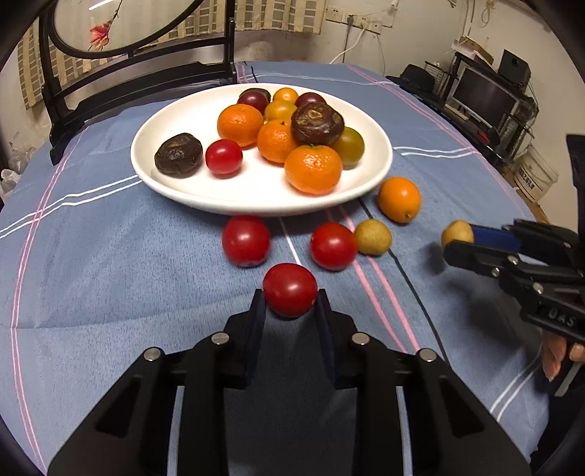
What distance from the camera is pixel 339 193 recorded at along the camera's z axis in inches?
5.25

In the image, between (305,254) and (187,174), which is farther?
(187,174)

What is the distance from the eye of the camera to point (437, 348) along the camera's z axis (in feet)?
0.386

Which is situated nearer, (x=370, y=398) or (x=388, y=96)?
(x=370, y=398)

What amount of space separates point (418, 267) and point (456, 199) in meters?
0.133

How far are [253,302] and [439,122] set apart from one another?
0.493 m

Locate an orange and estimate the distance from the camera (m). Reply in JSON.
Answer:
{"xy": [398, 199], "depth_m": 0.158}

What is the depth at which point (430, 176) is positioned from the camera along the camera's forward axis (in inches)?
9.01

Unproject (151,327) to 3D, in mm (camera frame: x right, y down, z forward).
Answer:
(-83, 52, 110)

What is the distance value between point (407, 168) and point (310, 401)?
24.2 cm

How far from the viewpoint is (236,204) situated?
12.0 cm

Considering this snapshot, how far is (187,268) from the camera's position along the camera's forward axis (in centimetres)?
13.8

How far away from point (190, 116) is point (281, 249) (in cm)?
21.0

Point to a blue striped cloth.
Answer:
(91, 256)

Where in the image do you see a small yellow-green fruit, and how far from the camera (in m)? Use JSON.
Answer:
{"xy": [372, 236], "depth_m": 0.143}

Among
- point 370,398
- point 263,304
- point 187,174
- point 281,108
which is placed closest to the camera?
point 370,398

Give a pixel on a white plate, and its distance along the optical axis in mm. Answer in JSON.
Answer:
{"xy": [175, 182], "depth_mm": 164}

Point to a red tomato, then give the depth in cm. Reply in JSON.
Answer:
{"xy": [290, 289], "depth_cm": 10.9}

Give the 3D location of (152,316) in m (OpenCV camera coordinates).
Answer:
(-0.084, 0.046, 0.114)

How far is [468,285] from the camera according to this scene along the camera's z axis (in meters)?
0.147

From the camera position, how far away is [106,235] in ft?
0.458

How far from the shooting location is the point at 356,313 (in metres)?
0.131
